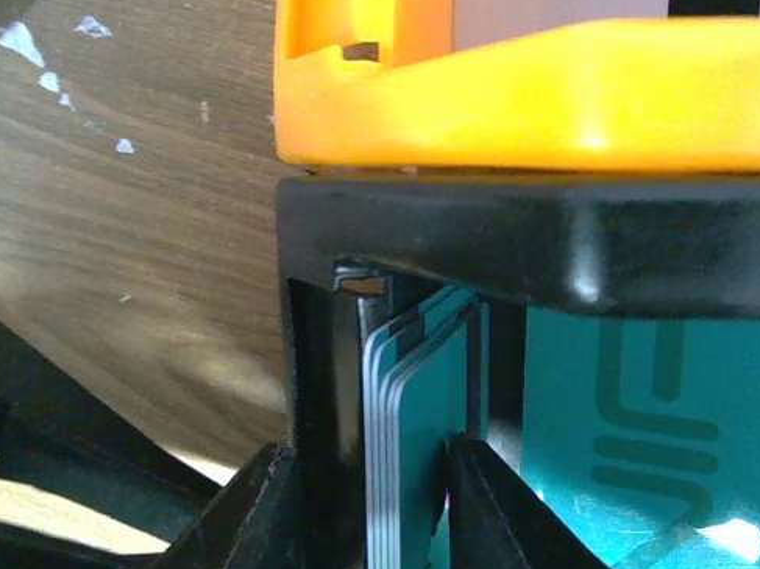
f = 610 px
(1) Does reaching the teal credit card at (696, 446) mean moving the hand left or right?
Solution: right
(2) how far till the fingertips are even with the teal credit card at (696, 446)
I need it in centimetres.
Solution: 0.7
